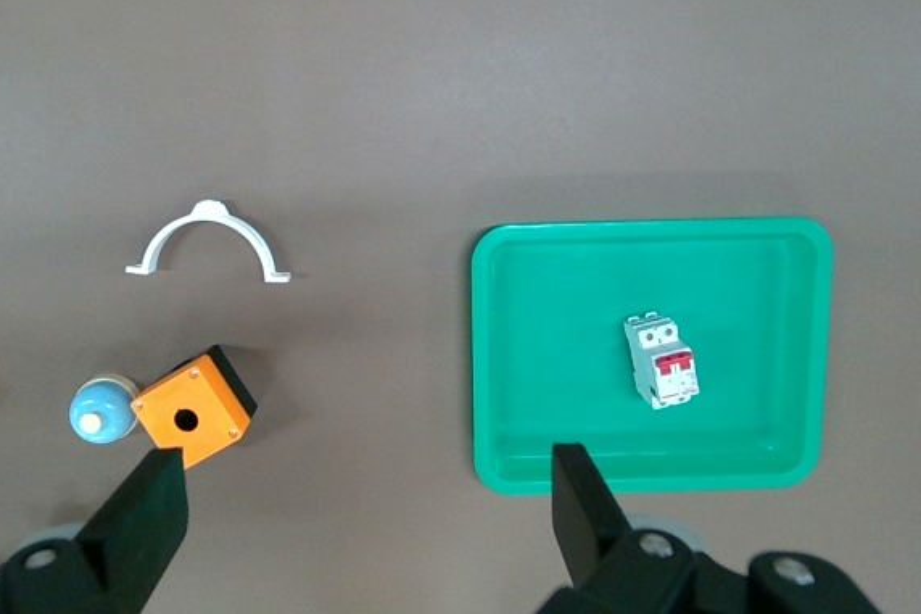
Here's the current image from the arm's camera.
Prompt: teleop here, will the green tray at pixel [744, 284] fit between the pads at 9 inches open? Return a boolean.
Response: false

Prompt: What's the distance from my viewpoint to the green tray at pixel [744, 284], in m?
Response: 0.60 meters

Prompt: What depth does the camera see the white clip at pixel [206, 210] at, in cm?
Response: 57 centimeters

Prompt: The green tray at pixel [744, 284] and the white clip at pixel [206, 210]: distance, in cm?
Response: 51 centimeters

